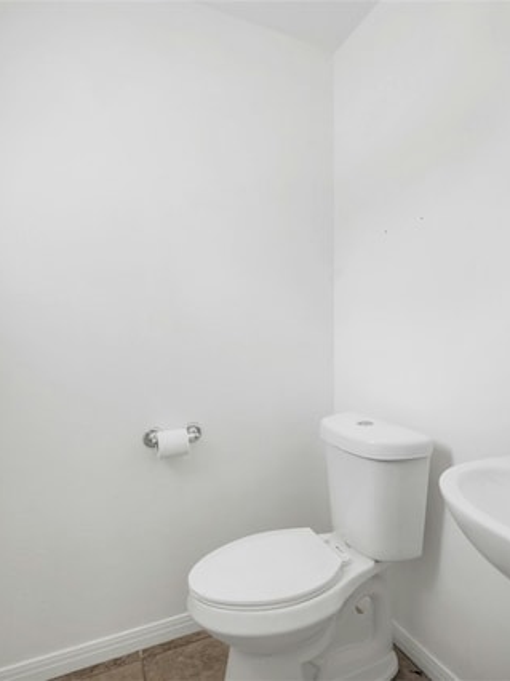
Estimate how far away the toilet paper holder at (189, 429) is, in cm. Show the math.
Opposite edges: (142, 440), (201, 432)
True size ~ 20.8 cm
Size in pixels = sqrt((201 - 142)**2 + (440 - 432)**2) = 60 px
Focal length ~ 410 px
Depth = focal length * true size / size in pixels = 410 * 20.8 / 60 = 142.1 cm
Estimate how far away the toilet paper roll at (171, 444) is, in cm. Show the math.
Opposite edges: (156, 442), (191, 442)
True size ~ 11.8 cm
Size in pixels = 191 - 156 = 35 px
Depth = focal length * true size / size in pixels = 410 * 11.8 / 35 = 138.2 cm
